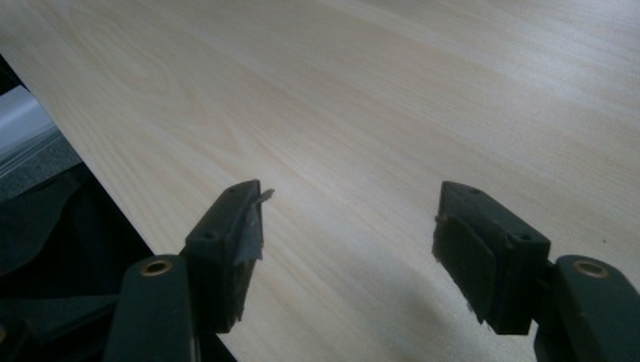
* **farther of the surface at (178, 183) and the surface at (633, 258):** the surface at (178, 183)
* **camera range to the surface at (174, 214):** 16.2 centimetres
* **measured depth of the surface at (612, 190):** 14.0 centimetres
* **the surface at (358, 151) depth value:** 16.8 centimetres
